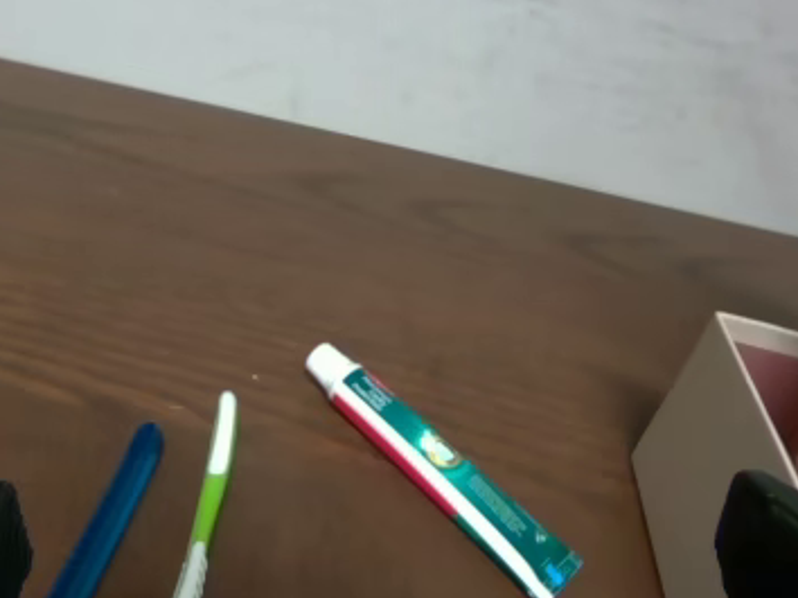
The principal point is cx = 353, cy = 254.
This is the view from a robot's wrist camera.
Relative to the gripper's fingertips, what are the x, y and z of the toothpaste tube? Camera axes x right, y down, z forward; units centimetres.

(6.8, 8.2, 19.1)

